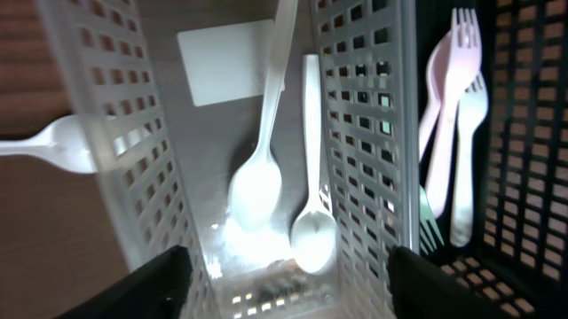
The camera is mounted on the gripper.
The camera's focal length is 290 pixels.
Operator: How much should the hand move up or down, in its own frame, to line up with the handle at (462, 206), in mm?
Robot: 68 millimetres down
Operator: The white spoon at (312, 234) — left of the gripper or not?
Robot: no
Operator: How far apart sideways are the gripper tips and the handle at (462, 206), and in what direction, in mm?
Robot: 148 millimetres to the right
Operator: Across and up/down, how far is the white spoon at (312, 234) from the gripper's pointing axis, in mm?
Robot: 21 millimetres to the right, 78 millimetres down
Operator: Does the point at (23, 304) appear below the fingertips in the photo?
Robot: yes
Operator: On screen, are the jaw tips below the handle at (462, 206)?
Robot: yes
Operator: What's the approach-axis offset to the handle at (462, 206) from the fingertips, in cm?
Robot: 12.8 centimetres
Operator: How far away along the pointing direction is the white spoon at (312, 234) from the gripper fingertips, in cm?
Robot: 10.5 centimetres
